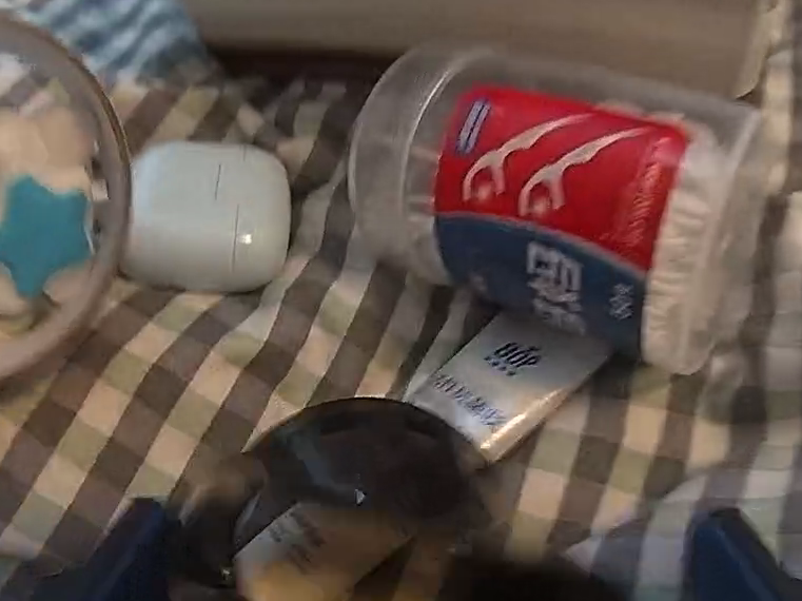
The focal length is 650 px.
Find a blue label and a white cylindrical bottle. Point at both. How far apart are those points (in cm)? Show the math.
Blue label: at (529, 270), depth ~ 13.1 cm
White cylindrical bottle: at (587, 198), depth ~ 11.7 cm
Gap across the image ~ 1.5 cm
Depth gap = 13.1 - 11.7 = 1.4 cm
Total distance = sqrt(gap across the image**2 + depth gap**2) = sqrt(1.5**2 + 1.4**2) = 2.1 cm
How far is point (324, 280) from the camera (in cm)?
16.9
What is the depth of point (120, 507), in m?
0.127
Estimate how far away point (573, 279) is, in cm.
12.5
